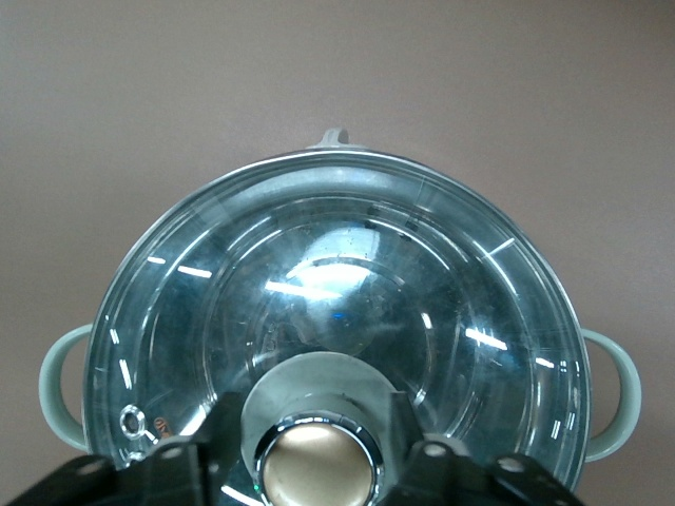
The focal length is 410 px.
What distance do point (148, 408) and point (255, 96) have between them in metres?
0.236

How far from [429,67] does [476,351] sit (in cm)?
22.3

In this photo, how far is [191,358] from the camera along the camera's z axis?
21.2 cm

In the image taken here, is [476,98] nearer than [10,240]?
Yes

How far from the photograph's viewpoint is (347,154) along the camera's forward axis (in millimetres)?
186

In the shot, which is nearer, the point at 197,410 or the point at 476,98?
the point at 197,410

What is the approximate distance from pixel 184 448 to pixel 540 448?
0.166 metres

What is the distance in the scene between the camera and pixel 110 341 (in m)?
0.198

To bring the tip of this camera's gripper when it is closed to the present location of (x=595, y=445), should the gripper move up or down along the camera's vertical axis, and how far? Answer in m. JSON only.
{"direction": "down", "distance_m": 0.037}

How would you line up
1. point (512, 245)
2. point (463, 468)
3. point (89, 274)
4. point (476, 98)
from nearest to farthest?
point (463, 468) → point (512, 245) → point (476, 98) → point (89, 274)

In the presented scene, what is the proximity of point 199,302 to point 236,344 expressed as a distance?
2.9cm

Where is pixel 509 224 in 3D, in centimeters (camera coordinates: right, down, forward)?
(7.5, -1.5, 18.2)

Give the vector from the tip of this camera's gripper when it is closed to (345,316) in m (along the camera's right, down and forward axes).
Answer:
(0.013, -0.032, 0.046)

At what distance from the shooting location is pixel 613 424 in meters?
0.216

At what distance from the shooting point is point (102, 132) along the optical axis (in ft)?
1.076

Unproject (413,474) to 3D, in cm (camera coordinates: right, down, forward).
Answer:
(1.8, 5.4, 10.0)

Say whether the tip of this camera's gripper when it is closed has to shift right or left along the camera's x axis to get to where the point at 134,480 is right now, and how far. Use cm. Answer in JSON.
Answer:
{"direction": "left", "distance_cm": 4.5}

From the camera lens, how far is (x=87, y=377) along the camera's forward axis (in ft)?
0.648

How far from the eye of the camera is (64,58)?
32.6 cm

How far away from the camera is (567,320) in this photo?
7.23 inches

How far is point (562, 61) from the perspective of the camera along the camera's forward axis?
12.19 inches

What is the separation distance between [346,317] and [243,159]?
0.579ft

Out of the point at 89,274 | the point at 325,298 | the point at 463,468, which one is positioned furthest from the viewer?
the point at 89,274

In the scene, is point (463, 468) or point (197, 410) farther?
point (197, 410)

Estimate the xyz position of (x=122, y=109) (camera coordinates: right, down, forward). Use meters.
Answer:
(-0.175, -0.120, 0.326)

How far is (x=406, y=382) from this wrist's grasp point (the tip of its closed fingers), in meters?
0.066

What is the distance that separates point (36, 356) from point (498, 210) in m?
0.377
